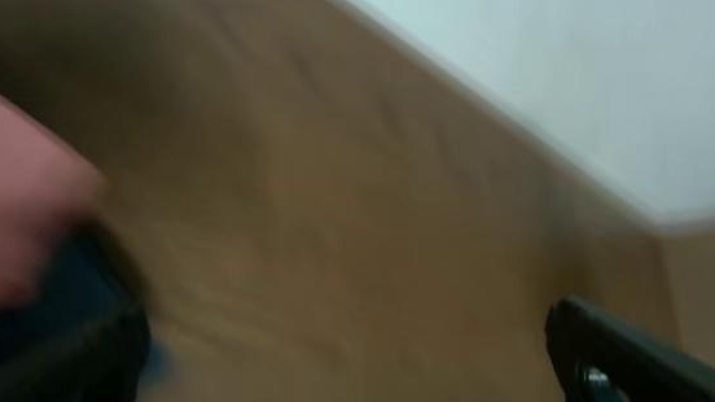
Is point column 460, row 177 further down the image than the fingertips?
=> No.
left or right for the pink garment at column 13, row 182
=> Left.
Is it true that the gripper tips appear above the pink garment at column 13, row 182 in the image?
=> No.
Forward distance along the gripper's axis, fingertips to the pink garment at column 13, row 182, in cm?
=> 4.6 centimeters.
